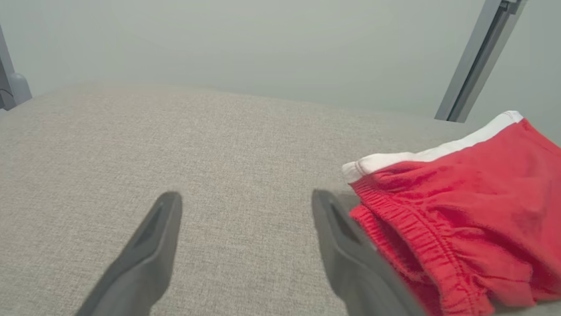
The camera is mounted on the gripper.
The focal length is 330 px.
Measured from the camera, the spot at pixel (74, 256) is 0.192 m away.
Measured from the camera, the closer of the spot at pixel (95, 250) and the spot at pixel (55, 61) is the spot at pixel (95, 250).
Between the spot at pixel (457, 108) and the spot at pixel (190, 11), the lens is nearest to the spot at pixel (190, 11).
Comparing how far the spot at pixel (93, 202) and the spot at pixel (119, 270) are from the camera, the nearer is the spot at pixel (119, 270).
